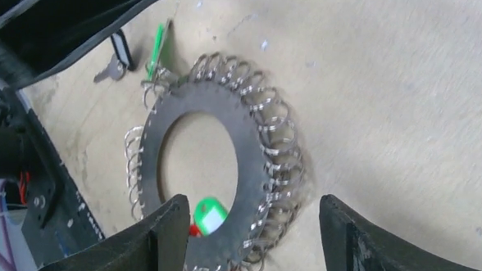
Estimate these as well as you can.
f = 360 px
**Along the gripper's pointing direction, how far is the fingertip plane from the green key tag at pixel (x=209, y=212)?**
47 millimeters

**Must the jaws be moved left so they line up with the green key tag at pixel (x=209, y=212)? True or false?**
true

